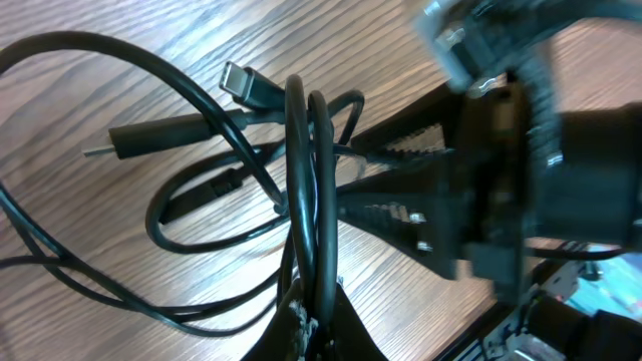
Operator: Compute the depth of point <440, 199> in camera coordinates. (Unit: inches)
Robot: 4.8
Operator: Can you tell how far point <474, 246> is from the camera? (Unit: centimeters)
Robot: 13.2
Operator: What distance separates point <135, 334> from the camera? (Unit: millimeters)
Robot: 277
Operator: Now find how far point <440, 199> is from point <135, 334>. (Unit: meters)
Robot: 0.285
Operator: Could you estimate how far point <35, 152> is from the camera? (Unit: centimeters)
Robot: 22.4
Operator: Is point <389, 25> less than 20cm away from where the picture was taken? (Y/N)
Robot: N
